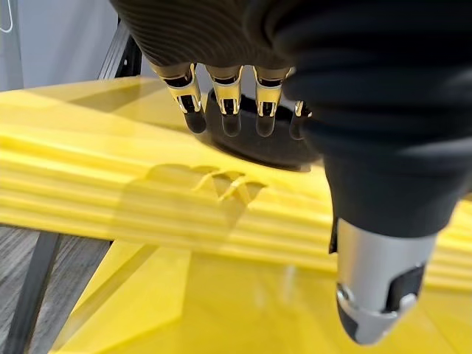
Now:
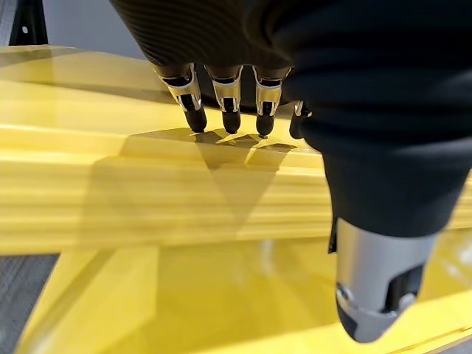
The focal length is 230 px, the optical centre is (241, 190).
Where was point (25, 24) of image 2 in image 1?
[126, 58]
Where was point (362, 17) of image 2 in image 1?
on the gripper
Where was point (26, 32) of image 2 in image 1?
[125, 63]
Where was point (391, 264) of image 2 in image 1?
on the gripper
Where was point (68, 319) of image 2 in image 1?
[111, 300]
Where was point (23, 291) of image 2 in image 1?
[71, 271]
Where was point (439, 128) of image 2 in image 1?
on the gripper
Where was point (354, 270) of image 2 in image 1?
on the gripper
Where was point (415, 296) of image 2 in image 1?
on the gripper
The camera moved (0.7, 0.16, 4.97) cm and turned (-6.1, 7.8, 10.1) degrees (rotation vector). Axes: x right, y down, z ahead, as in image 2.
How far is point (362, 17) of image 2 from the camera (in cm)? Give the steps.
Match in image 1: it moves with the camera, so can't triangulate
Depth by eye ≈ 4.4 cm
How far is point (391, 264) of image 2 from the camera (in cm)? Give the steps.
Match in image 1: it moves with the camera, so can't triangulate
Depth by eye ≈ 6.0 cm
